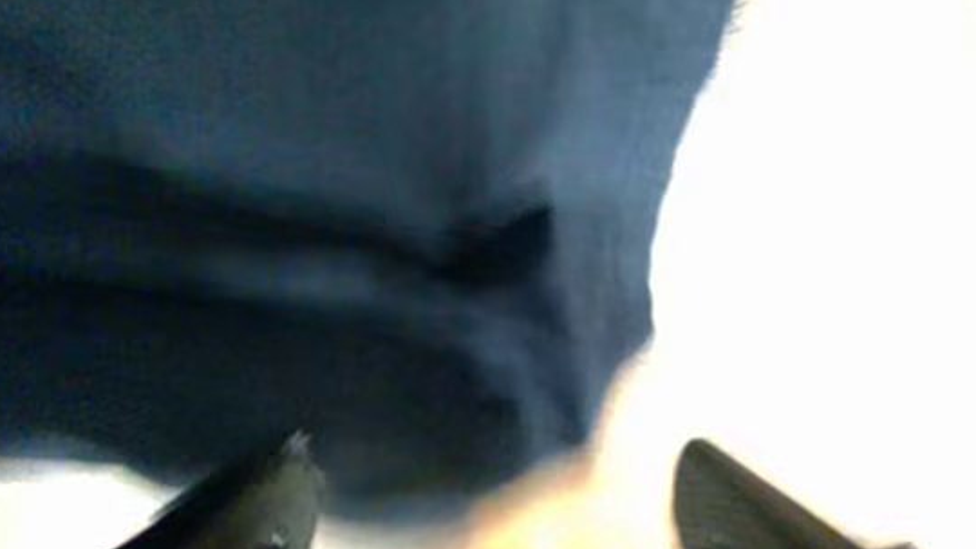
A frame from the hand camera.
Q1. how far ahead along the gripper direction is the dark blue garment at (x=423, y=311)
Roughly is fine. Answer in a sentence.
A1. The axial distance from the jaws to the dark blue garment at (x=423, y=311) is 11 centimetres.

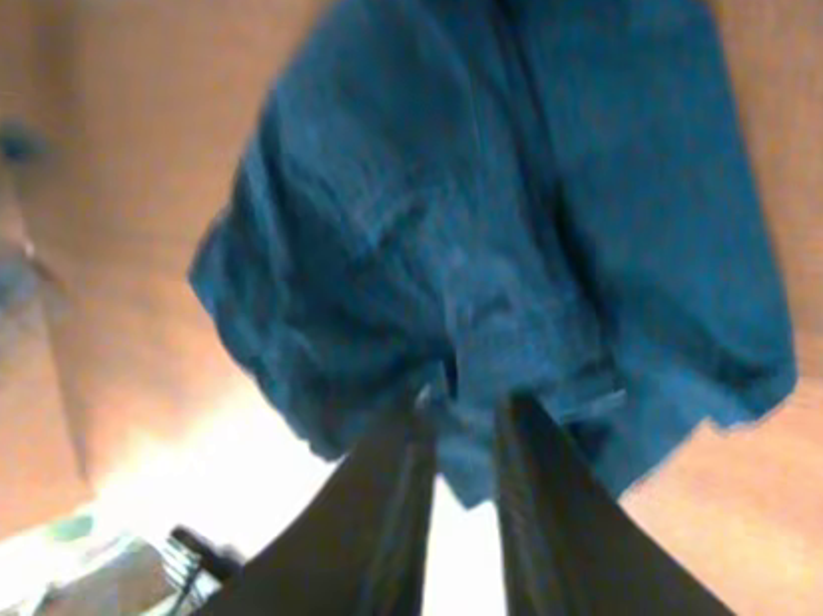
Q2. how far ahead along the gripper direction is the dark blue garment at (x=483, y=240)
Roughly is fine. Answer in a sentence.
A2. The axial distance from the jaws to the dark blue garment at (x=483, y=240) is 17 centimetres.

